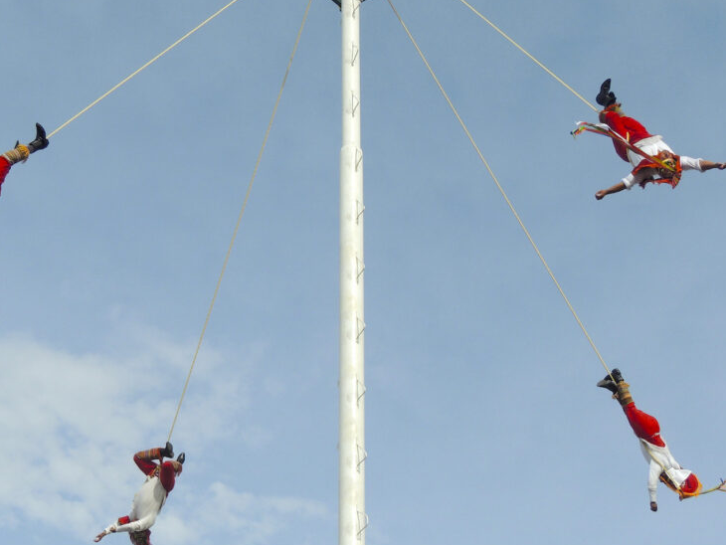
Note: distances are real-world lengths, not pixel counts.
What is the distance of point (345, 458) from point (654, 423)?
5.95 metres

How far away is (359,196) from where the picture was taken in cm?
1855

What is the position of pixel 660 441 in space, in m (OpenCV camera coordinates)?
(5.21, 2.95, 18.68)

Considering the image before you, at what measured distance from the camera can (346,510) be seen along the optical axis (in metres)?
15.9

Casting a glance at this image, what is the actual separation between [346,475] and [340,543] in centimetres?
101

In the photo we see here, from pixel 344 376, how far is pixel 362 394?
41 cm

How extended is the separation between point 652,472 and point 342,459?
5768 mm

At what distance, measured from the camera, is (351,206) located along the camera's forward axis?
1836cm

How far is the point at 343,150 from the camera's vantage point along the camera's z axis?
62.2 feet

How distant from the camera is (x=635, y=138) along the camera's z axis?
20.0 meters

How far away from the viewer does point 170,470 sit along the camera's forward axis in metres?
18.4

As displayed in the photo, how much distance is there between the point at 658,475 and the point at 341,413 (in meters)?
5.87

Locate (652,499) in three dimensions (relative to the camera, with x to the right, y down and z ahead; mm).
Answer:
(4931, 3866, 18185)

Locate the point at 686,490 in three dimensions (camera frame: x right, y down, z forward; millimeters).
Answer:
(5507, 3713, 18190)

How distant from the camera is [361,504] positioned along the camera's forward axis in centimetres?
1601

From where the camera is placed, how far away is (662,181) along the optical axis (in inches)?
772

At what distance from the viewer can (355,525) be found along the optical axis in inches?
622
